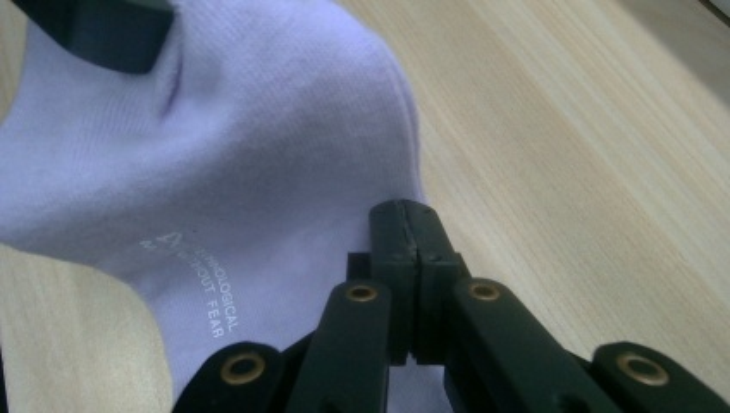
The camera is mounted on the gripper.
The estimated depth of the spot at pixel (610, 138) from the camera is 13.0 centimetres.
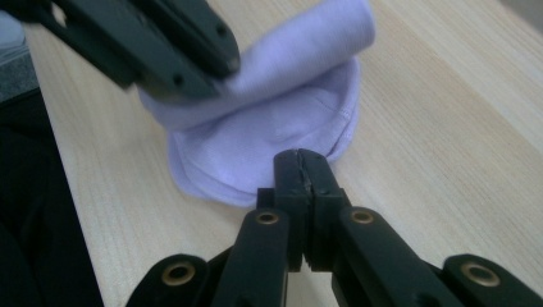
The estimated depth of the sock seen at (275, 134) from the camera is 11.2 centimetres.
